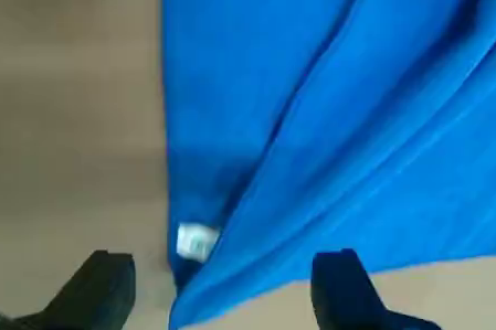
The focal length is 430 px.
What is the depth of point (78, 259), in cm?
26.4
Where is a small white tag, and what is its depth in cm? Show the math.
Position in the image: (198, 238)
Opposite edges: (178, 238), (213, 246)
Span in the image = sqrt((213 - 178)^2 + (246 - 238)^2) = 36 px
True span ≈ 2.4 cm
Depth = focal length * true span / span in the image = 430 * 2.4 / 36 = 28.7 cm
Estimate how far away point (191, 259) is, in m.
0.280
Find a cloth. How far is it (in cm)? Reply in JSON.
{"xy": [384, 21], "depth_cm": 24.8}
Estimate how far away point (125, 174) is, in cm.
25.0
